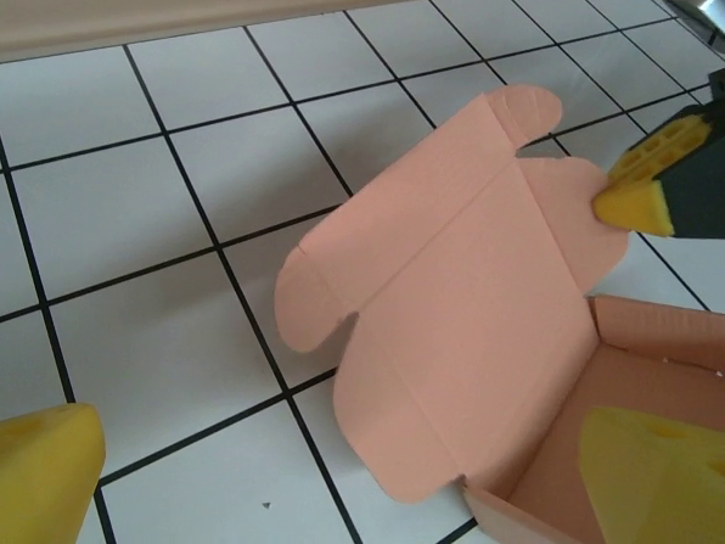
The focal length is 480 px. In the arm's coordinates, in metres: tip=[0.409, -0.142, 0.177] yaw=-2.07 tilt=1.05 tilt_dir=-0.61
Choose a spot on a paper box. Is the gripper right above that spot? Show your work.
Paper box: at (450, 275)
Going straight down, the gripper lands at: (272, 512)
Gap right in the picture ≈ 0.073 m
Gap up in the picture ≈ 0.097 m
Picture right, in the arm's axes = (cos(yaw), sin(yaw)) = (cos(-2.07), sin(-2.07)) = (-0.479, -0.878)
Picture up, in the arm's axes = (-sin(yaw), cos(yaw)) = (0.878, -0.479)
Move = gap right * picture right + gap up * picture up = 0.073 * (-0.479, -0.878) + 0.097 * (0.878, -0.479) = (0.050, -0.111) m
New position = tip + move = (0.409, -0.142) + (0.050, -0.111) = (0.459, -0.253) m
Distance to move = sqrt(0.050^2 + (-0.111)^2) = 0.122 m
Lined up (within 0.02 m)? 0.122 >= 0.02, so no
